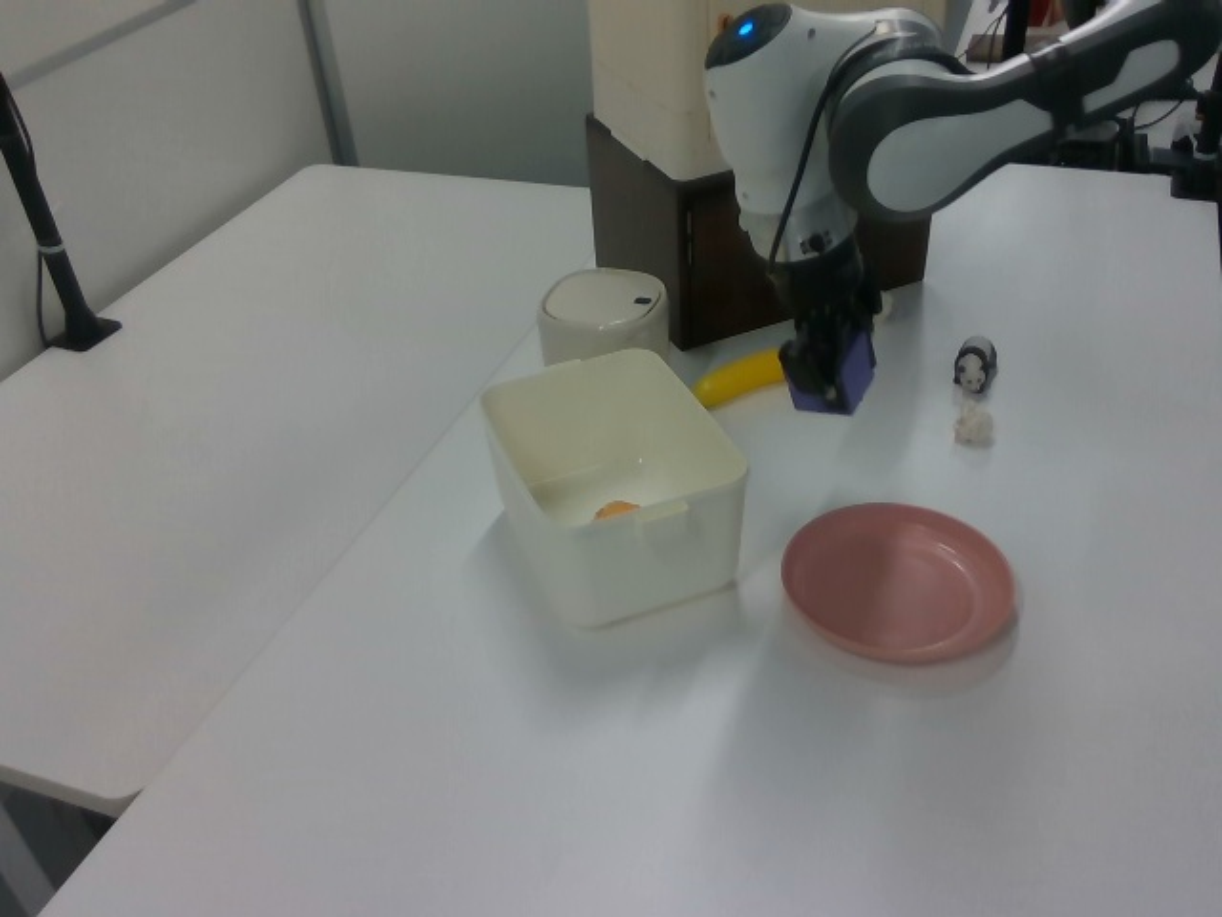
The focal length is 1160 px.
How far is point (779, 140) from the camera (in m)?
0.85
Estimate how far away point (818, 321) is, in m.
0.97
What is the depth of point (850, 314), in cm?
101.5
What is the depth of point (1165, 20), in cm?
73.0
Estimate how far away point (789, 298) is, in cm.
96.6
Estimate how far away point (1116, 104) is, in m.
0.76
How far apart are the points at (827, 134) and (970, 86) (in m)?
0.14
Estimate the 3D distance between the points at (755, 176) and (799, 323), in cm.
15.1
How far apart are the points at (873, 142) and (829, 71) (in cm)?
10.6
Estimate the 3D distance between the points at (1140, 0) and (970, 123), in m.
0.13
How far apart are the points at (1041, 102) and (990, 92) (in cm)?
3.4
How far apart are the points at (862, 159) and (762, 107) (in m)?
0.10
